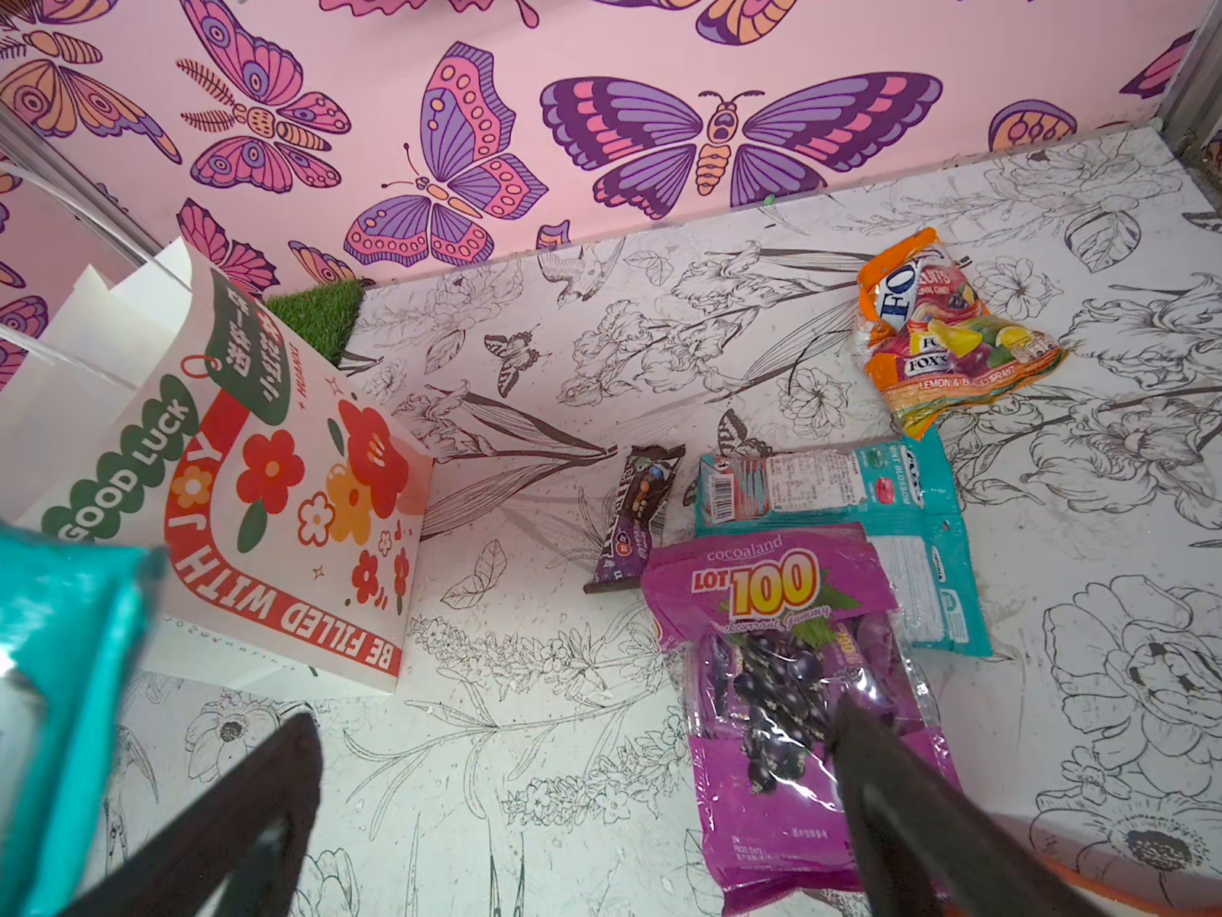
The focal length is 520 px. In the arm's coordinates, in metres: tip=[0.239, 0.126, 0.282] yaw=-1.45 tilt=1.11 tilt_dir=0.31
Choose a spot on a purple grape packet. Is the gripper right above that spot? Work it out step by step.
Purple grape packet: pixel (783, 698)
Where the gripper would land: (726, 808)
Gap right in the image ~ 0.037 m
Gap up in the image ~ 0.042 m
Image right, in the arm's axes = (cos(yaw), sin(yaw)) = (cos(-1.45), sin(-1.45)) = (0.121, -0.993)
Image up, in the arm's axes = (-sin(yaw), cos(yaw)) = (0.993, 0.121)
Move = gap right * image right + gap up * image up = 0.037 * (0.121, -0.993) + 0.042 * (0.993, 0.121) = (0.046, -0.032) m
Goal = tip + move = (0.239, 0.126) + (0.046, -0.032) = (0.285, 0.094) m
Distance to move = sqrt(0.046**2 + (-0.032)**2) = 0.056 m
Lined up (within 0.02 m)? 0.056 >= 0.02, so no
